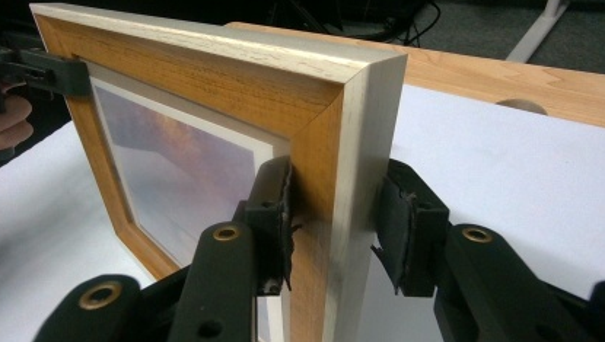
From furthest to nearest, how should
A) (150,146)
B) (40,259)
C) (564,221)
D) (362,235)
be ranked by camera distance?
1. (40,259)
2. (564,221)
3. (150,146)
4. (362,235)

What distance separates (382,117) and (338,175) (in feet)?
0.061

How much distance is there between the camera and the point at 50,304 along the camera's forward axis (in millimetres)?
285

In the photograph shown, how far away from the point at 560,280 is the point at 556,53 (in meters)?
1.403

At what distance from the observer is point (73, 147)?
45.3 cm

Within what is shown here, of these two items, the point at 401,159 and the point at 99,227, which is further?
the point at 99,227

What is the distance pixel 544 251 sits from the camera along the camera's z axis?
0.208 m

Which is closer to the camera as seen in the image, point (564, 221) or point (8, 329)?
point (564, 221)

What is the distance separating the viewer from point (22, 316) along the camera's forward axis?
28.4cm

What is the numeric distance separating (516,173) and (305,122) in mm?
233

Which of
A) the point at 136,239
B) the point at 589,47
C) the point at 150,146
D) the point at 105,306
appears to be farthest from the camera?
the point at 589,47

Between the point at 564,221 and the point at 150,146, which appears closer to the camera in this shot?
the point at 150,146

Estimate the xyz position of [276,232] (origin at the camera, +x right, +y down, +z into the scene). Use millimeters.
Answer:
(-6, 14, 71)

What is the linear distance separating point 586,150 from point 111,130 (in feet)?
1.164

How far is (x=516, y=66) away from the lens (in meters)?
0.353

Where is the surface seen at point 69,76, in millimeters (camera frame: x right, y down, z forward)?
(-149, -61, 200)

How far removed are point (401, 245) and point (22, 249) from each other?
1.403 ft

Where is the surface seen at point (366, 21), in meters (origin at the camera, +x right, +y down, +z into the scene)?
(0.321, -0.751, 1.578)

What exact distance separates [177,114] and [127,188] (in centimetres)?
13.4

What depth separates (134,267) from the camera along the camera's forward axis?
28.6 centimetres

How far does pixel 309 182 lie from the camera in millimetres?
90

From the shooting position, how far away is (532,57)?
4.023 feet

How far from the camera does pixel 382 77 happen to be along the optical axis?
0.073m
